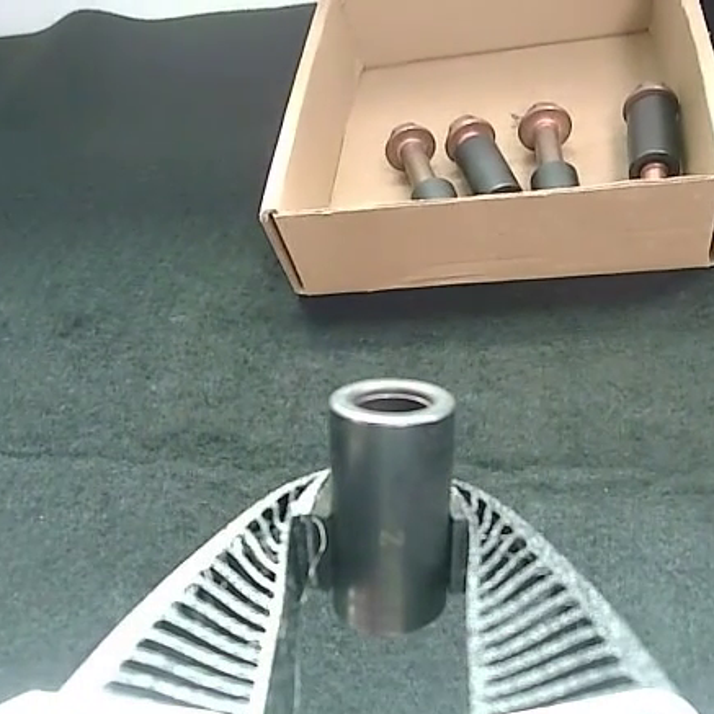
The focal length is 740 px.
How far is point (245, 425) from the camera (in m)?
0.251
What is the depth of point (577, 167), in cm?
28.8
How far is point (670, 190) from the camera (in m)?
0.225
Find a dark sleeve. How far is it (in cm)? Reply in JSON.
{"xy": [391, 490], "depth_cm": 11.3}
